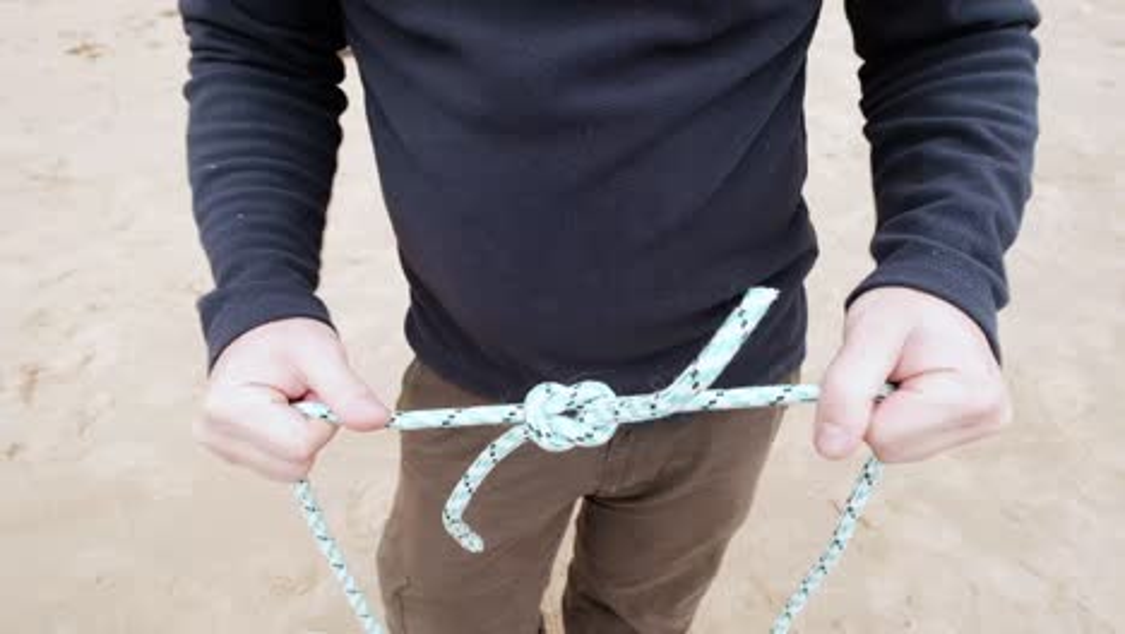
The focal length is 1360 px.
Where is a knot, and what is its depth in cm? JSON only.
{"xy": [566, 416], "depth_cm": 89.8}
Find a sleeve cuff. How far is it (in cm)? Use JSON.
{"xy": [943, 284], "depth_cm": 87.9}
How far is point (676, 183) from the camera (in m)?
0.962
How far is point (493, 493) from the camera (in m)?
1.134
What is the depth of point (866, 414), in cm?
84.2
